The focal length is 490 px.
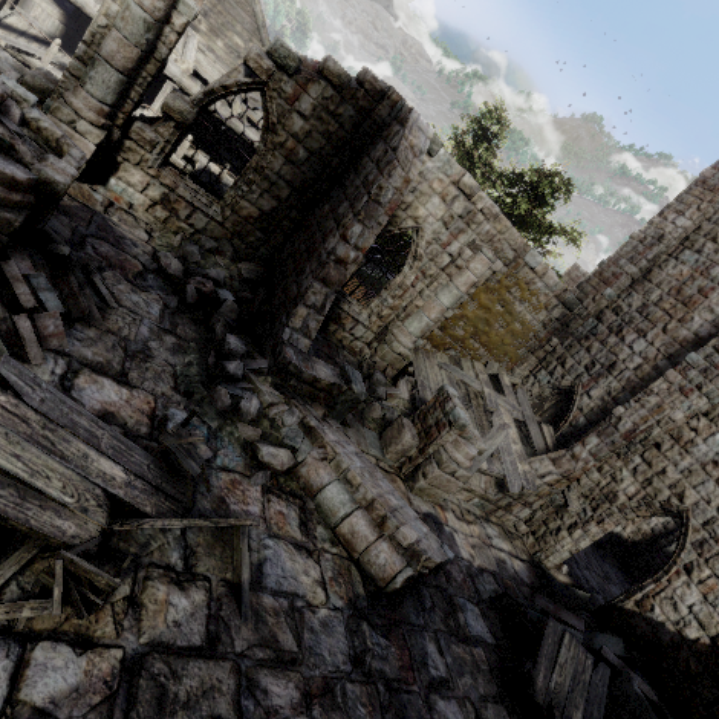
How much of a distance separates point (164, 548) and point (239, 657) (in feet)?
5.06

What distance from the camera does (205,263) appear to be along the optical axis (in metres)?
11.5

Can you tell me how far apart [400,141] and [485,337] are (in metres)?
8.23

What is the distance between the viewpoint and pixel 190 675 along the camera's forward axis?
16.8 feet

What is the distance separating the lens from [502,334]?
16822 millimetres

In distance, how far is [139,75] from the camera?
10.2 meters

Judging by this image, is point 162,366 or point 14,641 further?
point 162,366

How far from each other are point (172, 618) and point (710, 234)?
17.5 m

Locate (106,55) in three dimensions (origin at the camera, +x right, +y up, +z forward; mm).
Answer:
(-4967, 5955, 9658)

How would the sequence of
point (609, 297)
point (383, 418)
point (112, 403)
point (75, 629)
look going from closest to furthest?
point (75, 629)
point (112, 403)
point (383, 418)
point (609, 297)

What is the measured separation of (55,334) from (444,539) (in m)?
8.76

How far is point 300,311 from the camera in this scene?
402 inches

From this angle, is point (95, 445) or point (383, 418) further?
point (383, 418)

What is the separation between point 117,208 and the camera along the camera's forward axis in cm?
1113

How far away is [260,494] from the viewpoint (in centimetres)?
787

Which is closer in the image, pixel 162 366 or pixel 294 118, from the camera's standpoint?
pixel 162 366

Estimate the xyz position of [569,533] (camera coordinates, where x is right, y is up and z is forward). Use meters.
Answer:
(6.00, -4.96, 13.93)

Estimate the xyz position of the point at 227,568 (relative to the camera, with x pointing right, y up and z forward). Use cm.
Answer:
(-174, -274, 640)

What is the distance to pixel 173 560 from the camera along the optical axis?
5918 millimetres

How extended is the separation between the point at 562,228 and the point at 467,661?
19.9 m

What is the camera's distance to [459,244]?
14416 mm

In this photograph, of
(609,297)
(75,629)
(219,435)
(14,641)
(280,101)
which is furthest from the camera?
(609,297)

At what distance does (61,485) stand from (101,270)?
5336 mm
